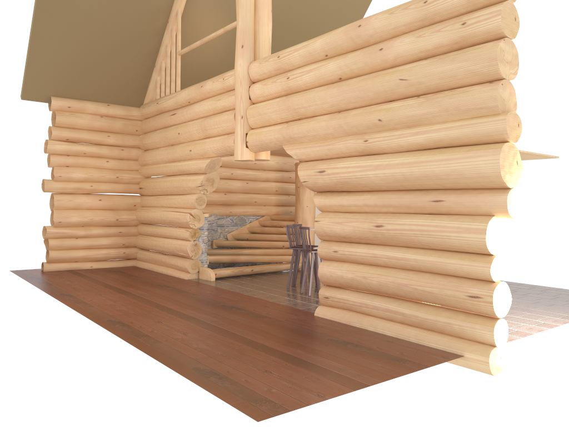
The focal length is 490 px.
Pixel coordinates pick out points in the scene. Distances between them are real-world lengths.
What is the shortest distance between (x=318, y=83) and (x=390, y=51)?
5.11 ft

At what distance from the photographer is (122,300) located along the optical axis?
875 centimetres

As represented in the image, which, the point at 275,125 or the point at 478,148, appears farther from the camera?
the point at 275,125

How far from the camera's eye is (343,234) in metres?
7.36

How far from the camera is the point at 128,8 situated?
1176cm

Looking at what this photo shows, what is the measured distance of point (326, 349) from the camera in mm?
5911

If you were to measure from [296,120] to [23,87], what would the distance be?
7429 millimetres

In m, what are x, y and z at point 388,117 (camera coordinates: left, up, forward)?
(-1.42, 1.31, 6.70)

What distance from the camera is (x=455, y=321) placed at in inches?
233

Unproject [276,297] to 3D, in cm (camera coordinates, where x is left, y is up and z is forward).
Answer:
(15, -157, 922)

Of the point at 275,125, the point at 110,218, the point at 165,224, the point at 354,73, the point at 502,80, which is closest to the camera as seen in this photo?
the point at 502,80

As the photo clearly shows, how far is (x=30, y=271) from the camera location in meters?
12.3

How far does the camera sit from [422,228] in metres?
6.24

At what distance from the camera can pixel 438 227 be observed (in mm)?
6063

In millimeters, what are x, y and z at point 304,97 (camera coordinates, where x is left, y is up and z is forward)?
(-333, 1903, 8093)

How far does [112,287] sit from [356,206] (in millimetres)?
5651

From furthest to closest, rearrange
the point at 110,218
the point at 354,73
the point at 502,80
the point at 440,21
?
the point at 110,218, the point at 354,73, the point at 440,21, the point at 502,80

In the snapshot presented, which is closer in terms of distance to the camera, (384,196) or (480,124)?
(480,124)

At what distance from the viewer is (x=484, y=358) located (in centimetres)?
552

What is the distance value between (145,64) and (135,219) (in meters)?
4.16

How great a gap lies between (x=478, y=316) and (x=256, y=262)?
7483 millimetres

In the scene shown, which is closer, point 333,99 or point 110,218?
point 333,99

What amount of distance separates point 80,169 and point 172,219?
304 cm
